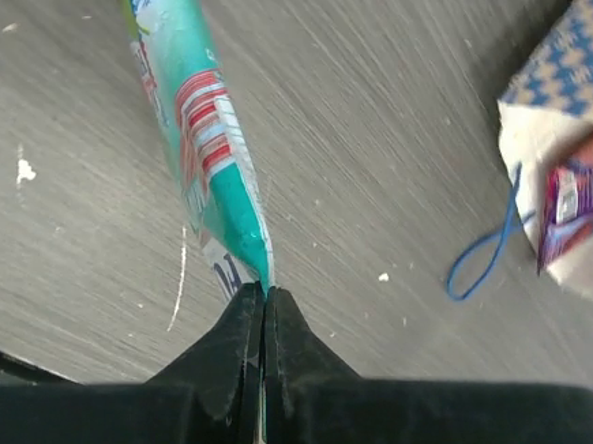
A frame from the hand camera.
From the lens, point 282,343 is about 9.9 centimetres away.
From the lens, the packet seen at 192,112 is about 15.3 centimetres away.
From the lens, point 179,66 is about 15.8 centimetres away.
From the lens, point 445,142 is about 40.3 centimetres away.
